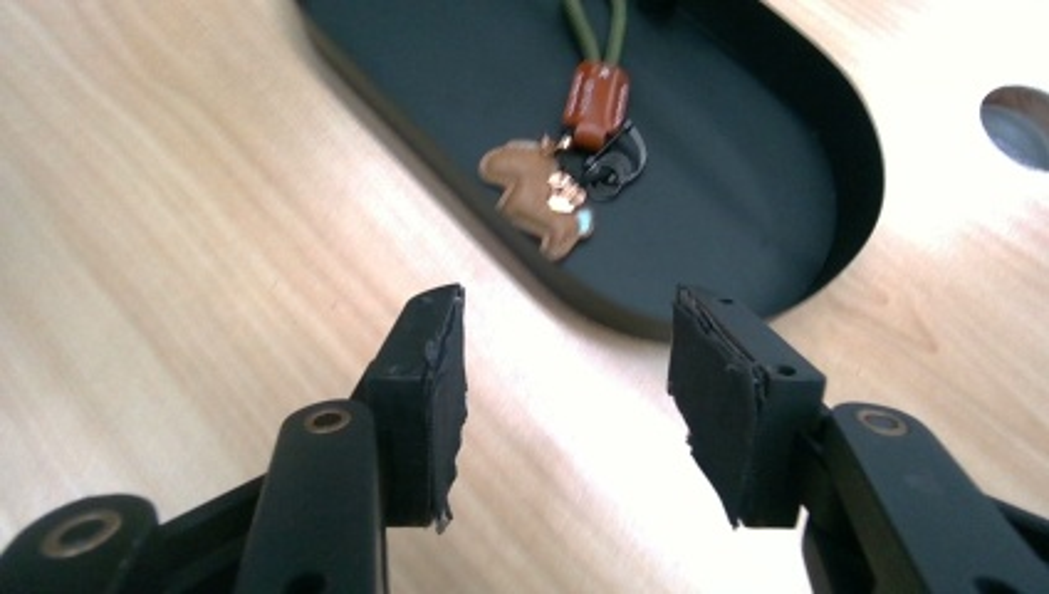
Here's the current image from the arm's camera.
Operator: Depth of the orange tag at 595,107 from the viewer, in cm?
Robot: 23.8 centimeters.
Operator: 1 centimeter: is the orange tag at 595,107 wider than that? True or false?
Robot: true
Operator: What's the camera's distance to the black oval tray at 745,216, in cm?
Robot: Roughly 23.1 centimeters.
